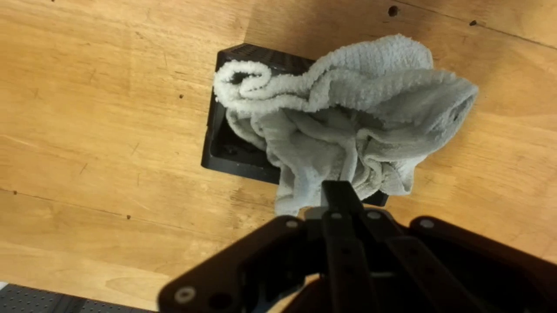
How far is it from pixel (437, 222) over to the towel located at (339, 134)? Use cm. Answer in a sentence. A straight line from pixel (437, 222) to the towel located at (339, 134) would be 9.3 cm long.
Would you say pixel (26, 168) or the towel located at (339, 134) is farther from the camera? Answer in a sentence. Between pixel (26, 168) and the towel located at (339, 134), the more distant from the lens is pixel (26, 168).
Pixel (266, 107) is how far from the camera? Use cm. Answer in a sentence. Along the camera's viewing axis, pixel (266, 107) is 19.4 cm out.
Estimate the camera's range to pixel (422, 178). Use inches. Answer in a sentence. The distance from the camera to pixel (422, 178) is 14.4 in.
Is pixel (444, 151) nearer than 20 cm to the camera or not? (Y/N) N
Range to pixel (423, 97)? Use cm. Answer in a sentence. From where the picture was taken, pixel (423, 97) is about 17.0 cm away.
